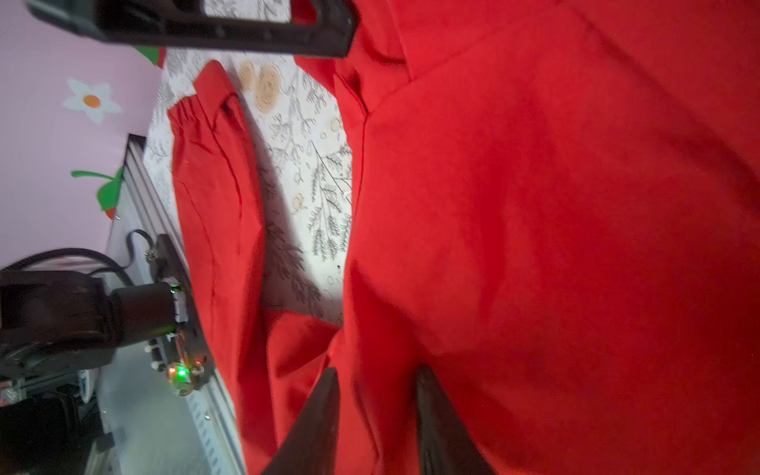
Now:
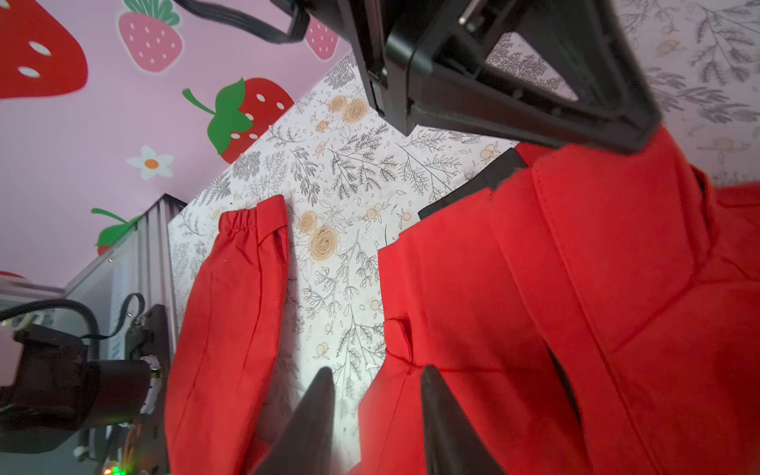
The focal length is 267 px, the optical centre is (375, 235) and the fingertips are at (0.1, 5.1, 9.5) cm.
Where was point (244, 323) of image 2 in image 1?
[230, 216]
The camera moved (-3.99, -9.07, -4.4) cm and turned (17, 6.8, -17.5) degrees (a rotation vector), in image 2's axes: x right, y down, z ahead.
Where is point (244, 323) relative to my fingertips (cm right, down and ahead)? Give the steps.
Match in image 1: (230, 216)
Lens distortion: small
Corrected for the turn = (230, 216) rotated by (-17, -6.8, 17.5) degrees = (188, 245)
Disparity in y = 245 - 323 = -78 px
Pixels from centre = 245 - 235 = 10 px
Depth = (focal length × move down - pixels from centre × move ahead) / disparity = (267 × (-9.07) - 10 × (-4.4)) / (-78) = (-2421.69 - (-44)) / (-78) = -2377.69 / (-78) = 30.5 cm
Right of the camera ≈ -15.0 cm
Down from the camera ≈ 9.4 cm
Offset = (right, down, depth) - fingertips = (-15.0, 9.4, 30.5) - (0.1, 5.1, 9.5) = (-15.1, 4.3, 21.0) cm
Is that point where the fingertips would close? no
